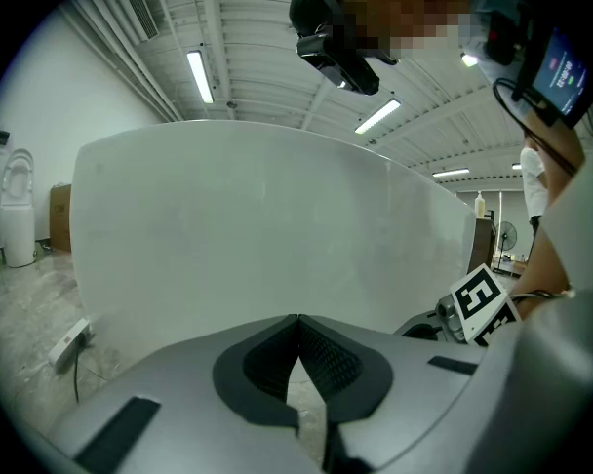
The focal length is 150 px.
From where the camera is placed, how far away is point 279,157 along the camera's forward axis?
0.53m

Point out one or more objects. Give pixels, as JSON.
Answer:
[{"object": "bathtub wall", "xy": [273, 234]}, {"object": "power strip", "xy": [69, 342]}]

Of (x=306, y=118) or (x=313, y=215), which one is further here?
(x=306, y=118)

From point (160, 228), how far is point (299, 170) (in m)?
0.60

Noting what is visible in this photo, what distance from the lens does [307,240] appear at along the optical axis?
553mm

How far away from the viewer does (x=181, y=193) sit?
47.1 centimetres

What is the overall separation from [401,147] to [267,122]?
143.06 inches

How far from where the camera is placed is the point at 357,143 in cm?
364.6

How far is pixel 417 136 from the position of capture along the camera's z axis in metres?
2.53

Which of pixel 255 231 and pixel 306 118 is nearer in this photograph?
pixel 255 231

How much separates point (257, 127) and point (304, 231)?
18.40 inches

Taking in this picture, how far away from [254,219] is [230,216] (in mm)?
87

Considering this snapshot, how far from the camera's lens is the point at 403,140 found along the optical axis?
9.545 feet

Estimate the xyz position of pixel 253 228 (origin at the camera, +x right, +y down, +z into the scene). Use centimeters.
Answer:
(-15.6, -3.0, 51.7)

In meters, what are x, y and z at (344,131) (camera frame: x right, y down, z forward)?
(1.217, -2.695, 3.205)

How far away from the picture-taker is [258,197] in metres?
0.52

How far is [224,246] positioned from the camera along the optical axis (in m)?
0.50
